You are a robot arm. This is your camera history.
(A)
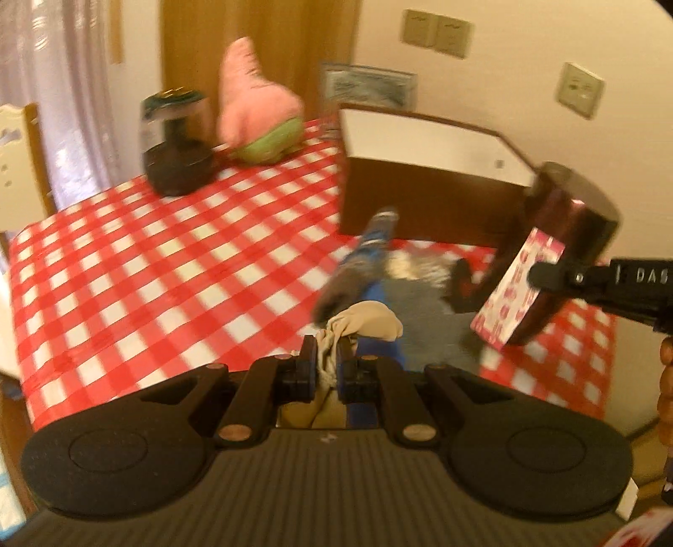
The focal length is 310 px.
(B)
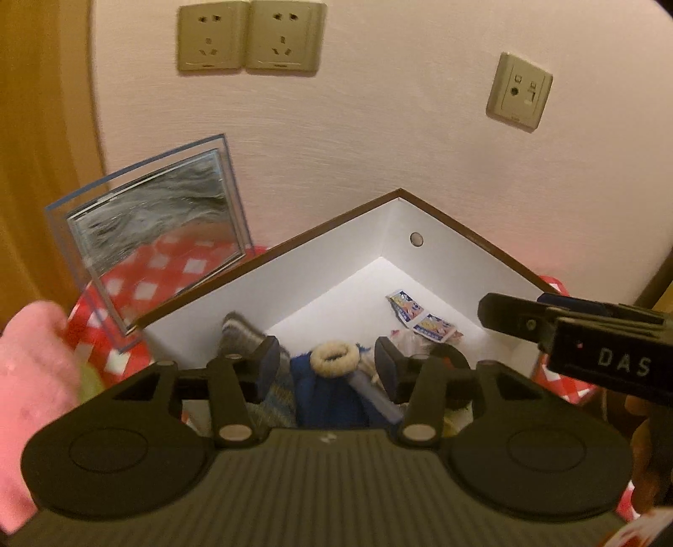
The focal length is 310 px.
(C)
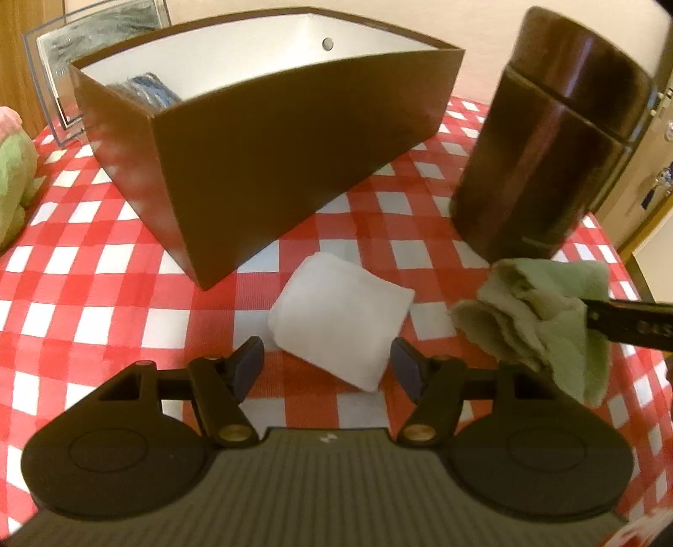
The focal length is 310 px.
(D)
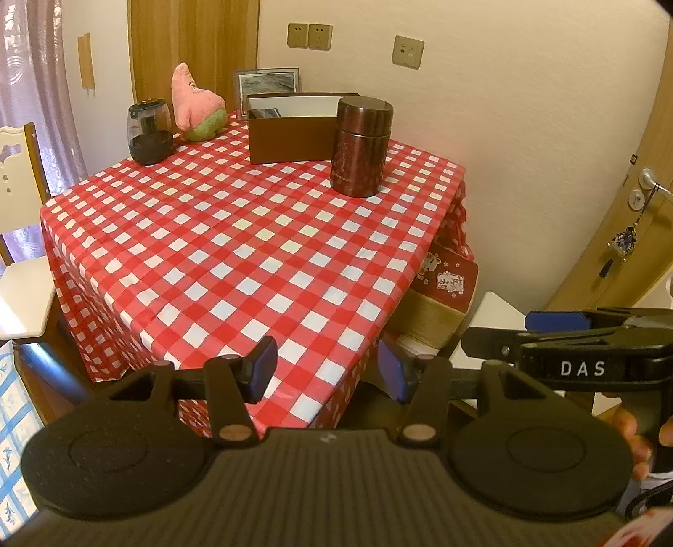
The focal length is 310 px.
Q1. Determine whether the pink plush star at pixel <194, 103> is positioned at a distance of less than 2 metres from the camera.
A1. Yes.

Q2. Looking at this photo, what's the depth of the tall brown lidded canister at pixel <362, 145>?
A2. Approximately 0.562 metres.

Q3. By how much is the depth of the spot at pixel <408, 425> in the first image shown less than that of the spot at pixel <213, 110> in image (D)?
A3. 0.690 metres.

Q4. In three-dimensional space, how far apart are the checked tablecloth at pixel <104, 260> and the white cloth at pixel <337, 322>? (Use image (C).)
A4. Approximately 0.172 metres.

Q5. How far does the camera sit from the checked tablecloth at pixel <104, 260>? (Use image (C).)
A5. Approximately 0.186 metres.

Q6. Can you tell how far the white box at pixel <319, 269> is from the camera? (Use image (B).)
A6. Approximately 0.349 metres.

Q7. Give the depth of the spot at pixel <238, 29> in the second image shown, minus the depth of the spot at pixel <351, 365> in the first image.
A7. 0.156 metres.

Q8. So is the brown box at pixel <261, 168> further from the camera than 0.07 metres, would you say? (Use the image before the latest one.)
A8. Yes.

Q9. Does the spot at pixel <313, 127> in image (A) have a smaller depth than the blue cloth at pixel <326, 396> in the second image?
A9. No.

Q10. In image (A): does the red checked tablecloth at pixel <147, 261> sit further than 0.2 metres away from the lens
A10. Yes.

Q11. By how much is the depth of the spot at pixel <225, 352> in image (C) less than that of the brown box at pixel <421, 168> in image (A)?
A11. 0.195 metres.

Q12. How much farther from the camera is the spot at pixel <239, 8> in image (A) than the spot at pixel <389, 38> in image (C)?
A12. 0.105 metres.

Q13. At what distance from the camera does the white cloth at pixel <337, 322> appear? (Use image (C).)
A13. Approximately 0.181 metres.

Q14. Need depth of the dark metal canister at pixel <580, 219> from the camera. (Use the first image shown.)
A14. Approximately 0.210 metres.

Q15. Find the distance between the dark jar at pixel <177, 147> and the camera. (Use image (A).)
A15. Approximately 0.434 metres.

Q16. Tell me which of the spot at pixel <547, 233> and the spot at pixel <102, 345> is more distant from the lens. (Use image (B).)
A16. The spot at pixel <547, 233>.

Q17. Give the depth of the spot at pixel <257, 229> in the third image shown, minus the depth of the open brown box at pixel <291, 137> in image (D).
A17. -0.494 metres.

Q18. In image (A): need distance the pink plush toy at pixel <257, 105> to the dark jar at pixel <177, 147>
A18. Approximately 0.149 metres.

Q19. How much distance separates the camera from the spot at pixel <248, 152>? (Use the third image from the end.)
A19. Approximately 0.369 metres.

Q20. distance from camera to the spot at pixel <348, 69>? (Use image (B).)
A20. Approximately 0.302 metres.

